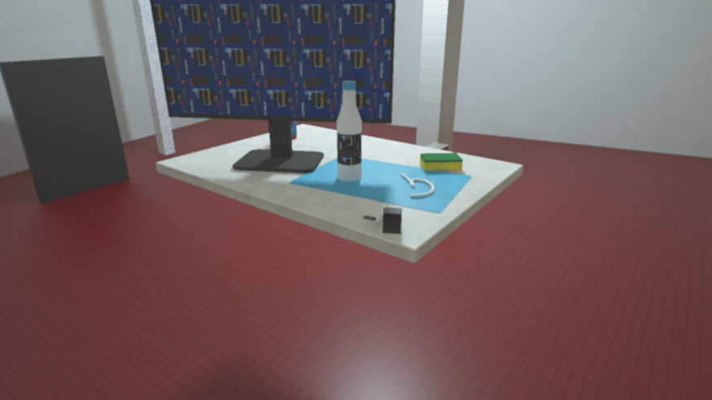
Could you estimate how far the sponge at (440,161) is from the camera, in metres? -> approximately 1.13 metres
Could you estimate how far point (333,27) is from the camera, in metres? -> approximately 1.05 metres
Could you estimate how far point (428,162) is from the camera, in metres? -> approximately 1.13 metres
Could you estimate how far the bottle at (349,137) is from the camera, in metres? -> approximately 1.02 metres
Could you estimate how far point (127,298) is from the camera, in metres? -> approximately 1.79 metres
